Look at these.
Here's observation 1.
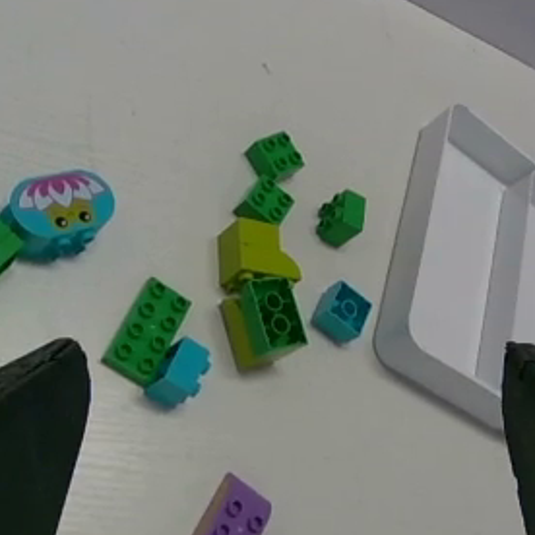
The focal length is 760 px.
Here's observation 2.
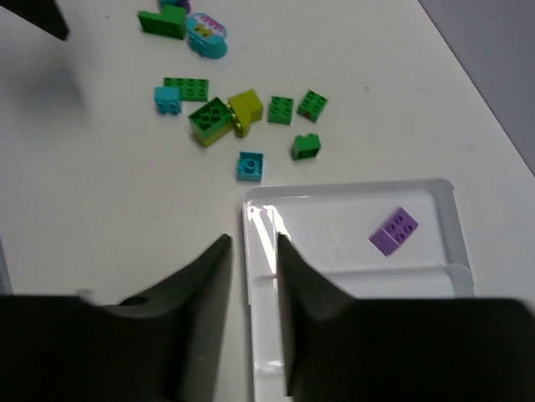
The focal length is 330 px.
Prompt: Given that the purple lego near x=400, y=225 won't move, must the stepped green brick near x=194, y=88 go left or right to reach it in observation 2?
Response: right

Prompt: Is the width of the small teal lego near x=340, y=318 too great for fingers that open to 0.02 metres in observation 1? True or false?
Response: true

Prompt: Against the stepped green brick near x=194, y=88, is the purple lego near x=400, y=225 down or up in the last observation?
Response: down

